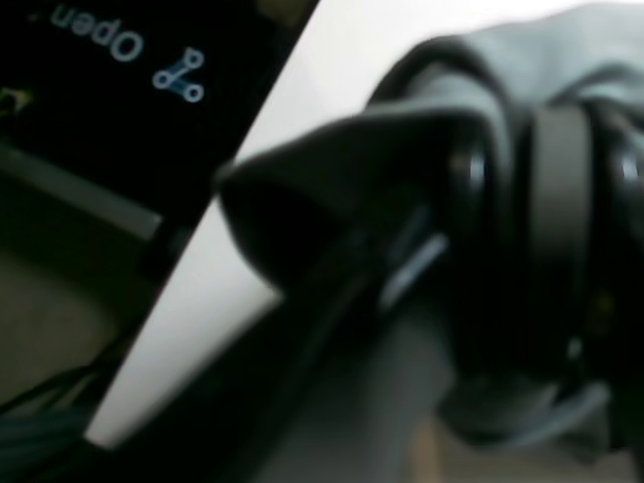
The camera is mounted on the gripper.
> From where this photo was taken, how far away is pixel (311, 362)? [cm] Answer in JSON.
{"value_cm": 7.0}
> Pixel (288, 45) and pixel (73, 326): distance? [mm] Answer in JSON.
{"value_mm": 658}
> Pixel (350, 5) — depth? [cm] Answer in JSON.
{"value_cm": 34.5}
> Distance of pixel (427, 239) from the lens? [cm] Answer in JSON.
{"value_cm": 9.0}
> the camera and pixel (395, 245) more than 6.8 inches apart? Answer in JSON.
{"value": false}
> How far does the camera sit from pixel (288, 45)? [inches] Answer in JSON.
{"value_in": 32.4}
